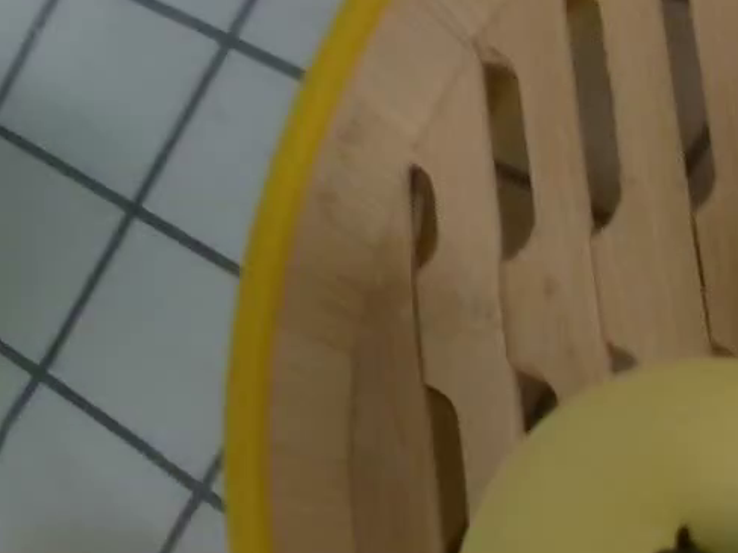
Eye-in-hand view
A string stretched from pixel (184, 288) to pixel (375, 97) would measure nine centimetres.
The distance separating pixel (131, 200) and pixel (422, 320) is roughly ten centimetres.
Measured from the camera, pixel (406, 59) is twenty-two centimetres away.
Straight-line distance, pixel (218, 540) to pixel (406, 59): eleven centimetres.
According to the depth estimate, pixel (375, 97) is twenty-two centimetres from the camera.
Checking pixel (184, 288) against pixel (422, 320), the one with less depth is pixel (422, 320).
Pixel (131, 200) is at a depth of thirty-one centimetres.
